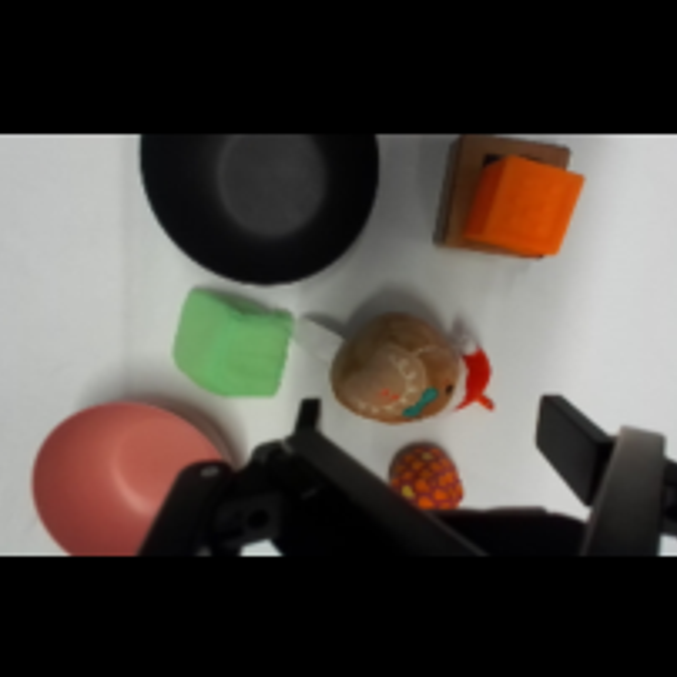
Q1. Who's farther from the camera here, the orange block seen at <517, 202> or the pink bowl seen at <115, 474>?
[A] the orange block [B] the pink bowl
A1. [B] the pink bowl

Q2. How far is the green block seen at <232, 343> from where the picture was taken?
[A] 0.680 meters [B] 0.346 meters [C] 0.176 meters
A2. [B] 0.346 meters

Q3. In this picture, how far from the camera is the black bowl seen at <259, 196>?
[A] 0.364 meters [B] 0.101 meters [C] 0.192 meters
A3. [A] 0.364 meters

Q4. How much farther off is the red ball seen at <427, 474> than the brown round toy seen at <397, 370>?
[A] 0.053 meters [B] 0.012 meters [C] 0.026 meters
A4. [A] 0.053 meters

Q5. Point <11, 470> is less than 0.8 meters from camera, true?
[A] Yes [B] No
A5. [A] Yes

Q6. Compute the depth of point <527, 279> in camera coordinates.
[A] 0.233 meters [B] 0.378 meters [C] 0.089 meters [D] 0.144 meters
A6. [B] 0.378 meters

